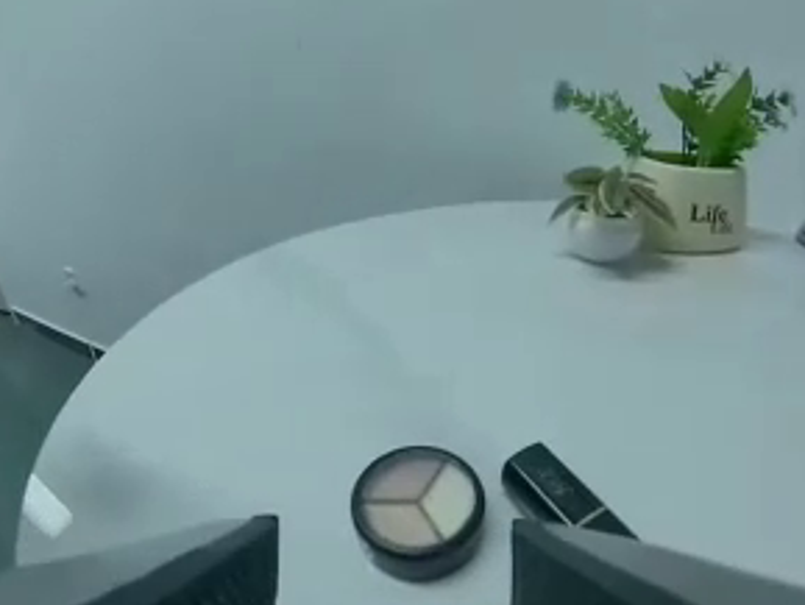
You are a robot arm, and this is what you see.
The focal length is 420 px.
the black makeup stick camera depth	13 cm
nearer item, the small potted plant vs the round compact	the round compact
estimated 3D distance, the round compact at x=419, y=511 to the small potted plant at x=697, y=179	36 cm
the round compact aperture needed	5 cm
